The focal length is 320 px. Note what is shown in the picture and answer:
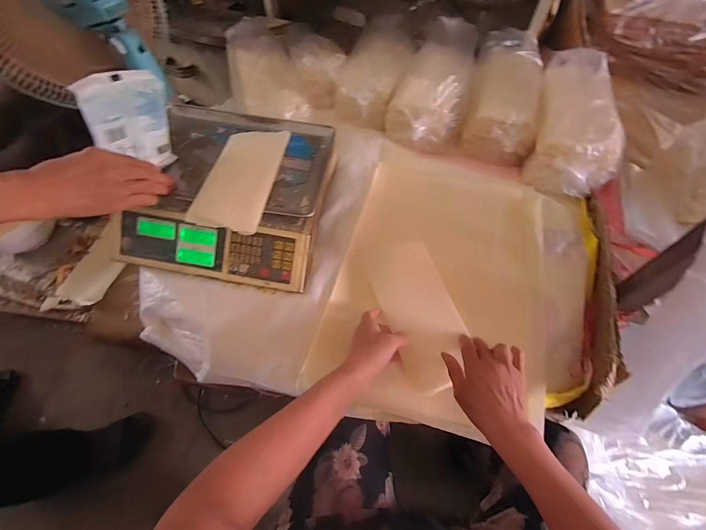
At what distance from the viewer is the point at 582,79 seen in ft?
2.249

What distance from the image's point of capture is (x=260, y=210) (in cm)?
49.3

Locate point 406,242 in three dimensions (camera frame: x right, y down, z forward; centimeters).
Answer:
(10.0, -4.1, 60.7)

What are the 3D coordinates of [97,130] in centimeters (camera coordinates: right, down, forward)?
(-34.1, -17.9, 43.4)

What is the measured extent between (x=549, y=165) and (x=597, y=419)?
0.460 m

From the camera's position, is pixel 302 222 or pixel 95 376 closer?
pixel 302 222

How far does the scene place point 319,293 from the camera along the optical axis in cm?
54.4

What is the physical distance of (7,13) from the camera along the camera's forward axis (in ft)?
1.945

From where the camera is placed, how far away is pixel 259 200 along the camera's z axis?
19.68 inches

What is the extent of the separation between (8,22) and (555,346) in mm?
1108

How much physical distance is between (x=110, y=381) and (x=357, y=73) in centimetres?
108.9

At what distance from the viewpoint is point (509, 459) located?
1.181 feet

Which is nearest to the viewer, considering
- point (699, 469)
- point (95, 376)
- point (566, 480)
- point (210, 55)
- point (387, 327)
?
point (566, 480)

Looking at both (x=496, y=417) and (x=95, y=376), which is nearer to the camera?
(x=496, y=417)

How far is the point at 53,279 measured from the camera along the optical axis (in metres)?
0.651

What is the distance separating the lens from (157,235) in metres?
0.533

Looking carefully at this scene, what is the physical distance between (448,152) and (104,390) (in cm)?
115.6

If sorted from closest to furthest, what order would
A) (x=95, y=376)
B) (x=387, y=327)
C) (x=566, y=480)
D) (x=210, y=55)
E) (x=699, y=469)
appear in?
(x=566, y=480) < (x=387, y=327) < (x=699, y=469) < (x=210, y=55) < (x=95, y=376)

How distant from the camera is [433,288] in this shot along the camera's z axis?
545mm

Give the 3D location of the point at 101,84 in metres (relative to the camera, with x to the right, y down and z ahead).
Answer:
(-0.323, -0.232, 0.417)

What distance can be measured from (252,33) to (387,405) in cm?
84.7

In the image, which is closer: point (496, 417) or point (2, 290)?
point (496, 417)

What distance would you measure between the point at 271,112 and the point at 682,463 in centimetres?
108.9
